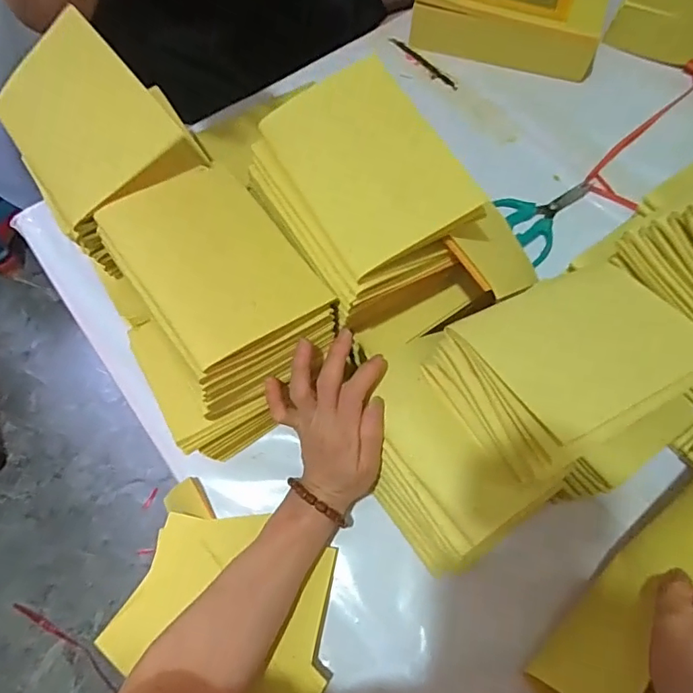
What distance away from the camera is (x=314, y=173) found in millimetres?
409

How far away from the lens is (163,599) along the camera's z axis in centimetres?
44.8

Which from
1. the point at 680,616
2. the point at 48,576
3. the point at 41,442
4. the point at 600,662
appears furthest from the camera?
the point at 41,442

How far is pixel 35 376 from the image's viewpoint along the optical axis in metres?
1.473

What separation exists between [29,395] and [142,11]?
1.135m

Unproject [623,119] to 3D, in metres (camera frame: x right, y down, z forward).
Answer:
(0.352, -0.288, 0.665)

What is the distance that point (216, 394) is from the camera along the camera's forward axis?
39.2 cm

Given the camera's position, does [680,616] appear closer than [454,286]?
Yes

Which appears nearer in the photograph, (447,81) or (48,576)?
(447,81)

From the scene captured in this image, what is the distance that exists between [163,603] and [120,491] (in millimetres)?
1009

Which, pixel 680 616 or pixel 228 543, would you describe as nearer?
pixel 680 616

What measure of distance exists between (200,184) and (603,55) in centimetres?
59.6

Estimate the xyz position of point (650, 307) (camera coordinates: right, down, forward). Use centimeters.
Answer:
(22.6, -2.9, 38.9)

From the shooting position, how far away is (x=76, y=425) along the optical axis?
141.2 cm

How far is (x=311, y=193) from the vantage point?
40.8 centimetres

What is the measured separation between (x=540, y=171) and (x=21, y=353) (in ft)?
4.864

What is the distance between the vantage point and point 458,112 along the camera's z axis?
2.156 feet

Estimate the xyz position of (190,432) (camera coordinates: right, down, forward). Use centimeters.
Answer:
(-12.8, 7.1, 43.1)

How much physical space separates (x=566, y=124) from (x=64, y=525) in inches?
54.99

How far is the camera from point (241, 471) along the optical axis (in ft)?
1.625

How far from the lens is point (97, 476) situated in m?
1.369

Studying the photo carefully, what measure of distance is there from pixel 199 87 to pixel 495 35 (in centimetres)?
42.9

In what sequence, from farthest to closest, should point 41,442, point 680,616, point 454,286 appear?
point 41,442 → point 454,286 → point 680,616
